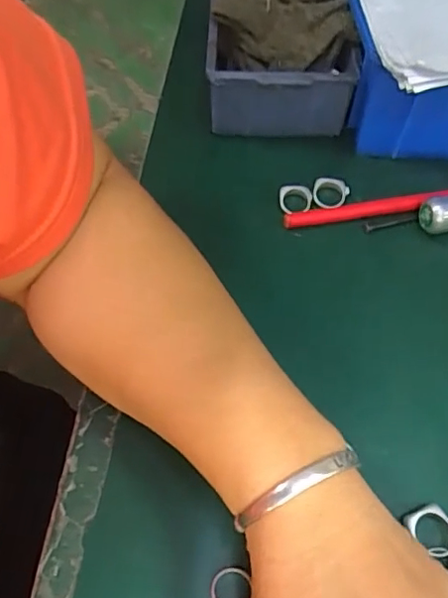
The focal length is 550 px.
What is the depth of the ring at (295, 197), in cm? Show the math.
Edge pixels: (278, 199), (312, 199)
Physical size ≈ 2.2 cm
Apparent size = 312 - 278 = 34 px
Depth = focal length × physical size / apparent size = 550 × 2.2 / 34 = 35.6 cm
